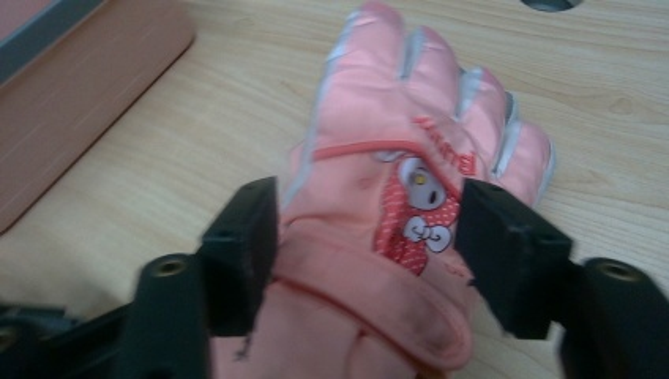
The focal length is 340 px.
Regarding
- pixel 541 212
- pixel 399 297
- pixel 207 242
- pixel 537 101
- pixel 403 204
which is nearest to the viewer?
pixel 207 242

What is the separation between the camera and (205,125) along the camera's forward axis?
0.866 feet

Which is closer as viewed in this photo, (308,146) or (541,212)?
(308,146)

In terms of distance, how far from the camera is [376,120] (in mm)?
134

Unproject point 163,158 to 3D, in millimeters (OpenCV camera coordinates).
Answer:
(-127, -23, 254)

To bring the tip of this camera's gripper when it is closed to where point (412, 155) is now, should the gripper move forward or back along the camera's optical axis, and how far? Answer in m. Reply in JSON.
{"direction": "forward", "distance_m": 0.019}

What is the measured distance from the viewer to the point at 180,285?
6.2 centimetres

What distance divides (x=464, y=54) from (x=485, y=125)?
123 mm

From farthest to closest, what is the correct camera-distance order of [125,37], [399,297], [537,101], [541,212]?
[125,37] → [537,101] → [541,212] → [399,297]

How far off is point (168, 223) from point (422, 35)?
0.19 metres

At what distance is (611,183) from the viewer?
19.3cm

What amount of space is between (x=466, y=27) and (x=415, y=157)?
0.648ft

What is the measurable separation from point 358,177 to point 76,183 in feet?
0.78

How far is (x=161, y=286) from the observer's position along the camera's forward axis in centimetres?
6.1

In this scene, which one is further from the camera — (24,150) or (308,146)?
(24,150)

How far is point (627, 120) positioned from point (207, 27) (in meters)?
0.34

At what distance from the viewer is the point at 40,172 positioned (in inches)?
9.60

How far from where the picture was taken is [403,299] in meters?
0.11

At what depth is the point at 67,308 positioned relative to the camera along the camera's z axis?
207mm

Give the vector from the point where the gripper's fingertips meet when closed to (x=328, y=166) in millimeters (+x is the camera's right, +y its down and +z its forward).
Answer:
(-11, -15, 18)

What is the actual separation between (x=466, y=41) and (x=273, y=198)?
9.39 inches

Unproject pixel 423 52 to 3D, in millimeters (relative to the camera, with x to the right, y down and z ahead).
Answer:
(43, -65, 164)

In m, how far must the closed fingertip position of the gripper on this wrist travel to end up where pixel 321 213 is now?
0.02

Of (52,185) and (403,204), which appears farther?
(52,185)

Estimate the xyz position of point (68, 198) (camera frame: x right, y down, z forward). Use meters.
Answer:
(-0.195, 0.007, 0.250)

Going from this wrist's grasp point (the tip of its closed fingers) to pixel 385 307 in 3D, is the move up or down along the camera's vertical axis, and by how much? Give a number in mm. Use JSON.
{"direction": "down", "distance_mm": 29}

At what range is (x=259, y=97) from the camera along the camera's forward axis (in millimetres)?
270
